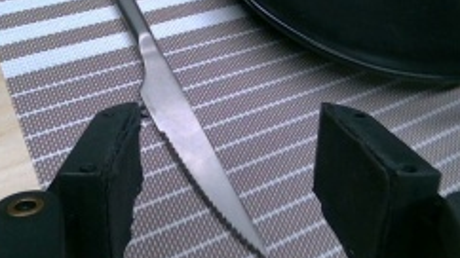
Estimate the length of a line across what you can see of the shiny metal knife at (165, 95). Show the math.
Actual size ≈ 1.9 cm
Edge pixels: (147, 105), (179, 88)
Apparent size = √((179 - 147)² + (105 - 88)²) = 36 px
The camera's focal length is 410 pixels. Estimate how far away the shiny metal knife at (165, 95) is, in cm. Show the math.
Distance from the camera = focal length · actual size / apparent size = 410 · 1.9 / 36 = 21.6 cm
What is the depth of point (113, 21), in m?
0.236
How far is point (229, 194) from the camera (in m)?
0.183
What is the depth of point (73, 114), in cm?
19.9
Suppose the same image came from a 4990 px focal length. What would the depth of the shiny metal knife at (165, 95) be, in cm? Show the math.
Distance from the camera = focal length · actual size / apparent size = 4990 · 1.9 / 36 = 263.4 cm
